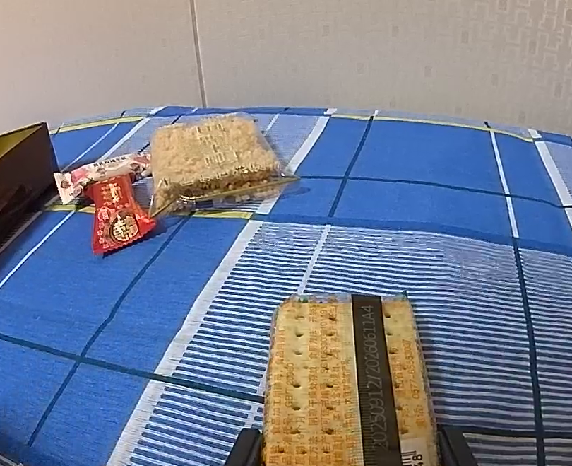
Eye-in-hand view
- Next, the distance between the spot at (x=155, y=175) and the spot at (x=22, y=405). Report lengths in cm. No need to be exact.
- 15 centimetres.
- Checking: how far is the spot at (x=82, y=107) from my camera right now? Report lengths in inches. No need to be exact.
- 19 inches.
